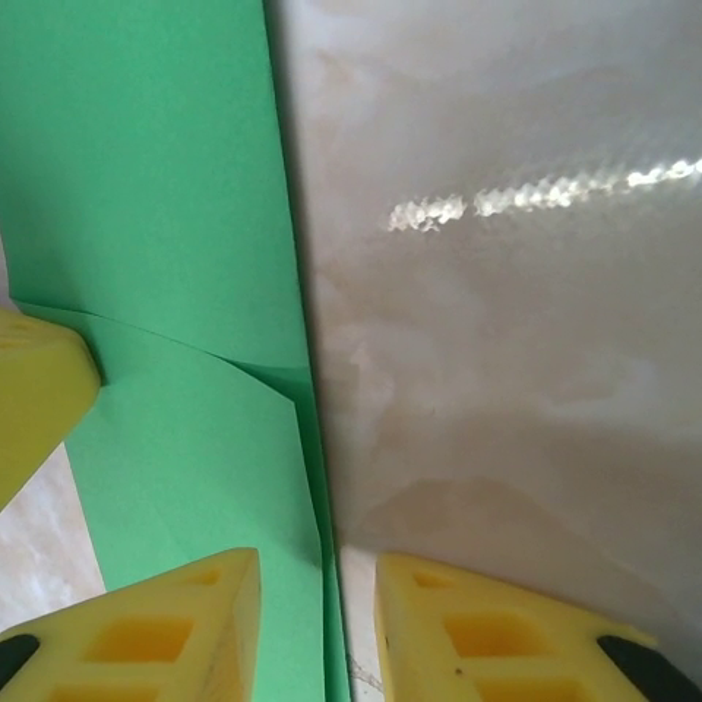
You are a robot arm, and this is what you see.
<question>is it lined up with the green paper at (x=167, y=500) within 2 cm or not
(A) No (B) Yes</question>
<answer>(A)</answer>
<question>In this picture, the green sheet at (x=126, y=116) is left of the gripper or right?
(A) right (B) left</question>
<answer>(B)</answer>
<question>How far does the hand have to reach forward to get level with the green sheet at (x=126, y=116)?
(A) 3 cm (B) 2 cm</question>
<answer>(A)</answer>
<question>Self-check: in my camera frame, up or down to aim at the green sheet at (x=126, y=116)?
(A) down (B) up</question>
<answer>(B)</answer>
<question>Determine the axial distance between the fingertips and the green paper at (x=167, y=500).
(A) 7 cm (B) 5 cm (C) 3 cm</question>
<answer>(C)</answer>
